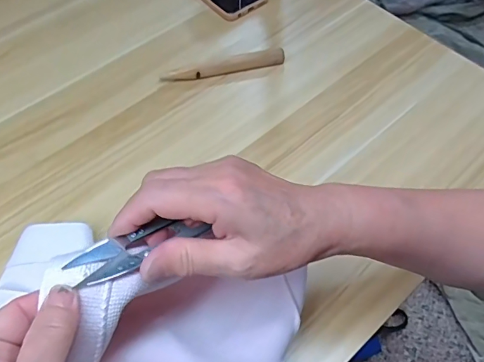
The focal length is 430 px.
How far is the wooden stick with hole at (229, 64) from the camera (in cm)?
55.0
